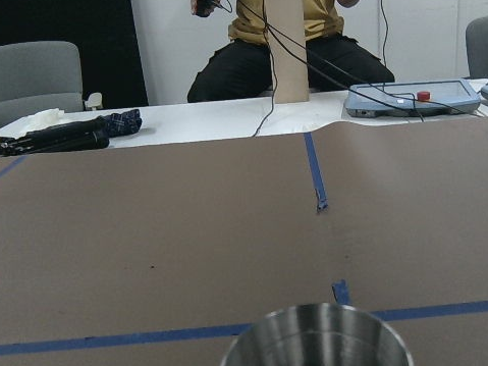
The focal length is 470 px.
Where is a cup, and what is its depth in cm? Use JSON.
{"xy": [314, 352], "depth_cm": 13.4}
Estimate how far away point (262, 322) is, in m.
0.13
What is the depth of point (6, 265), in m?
0.40
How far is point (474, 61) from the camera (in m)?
1.79
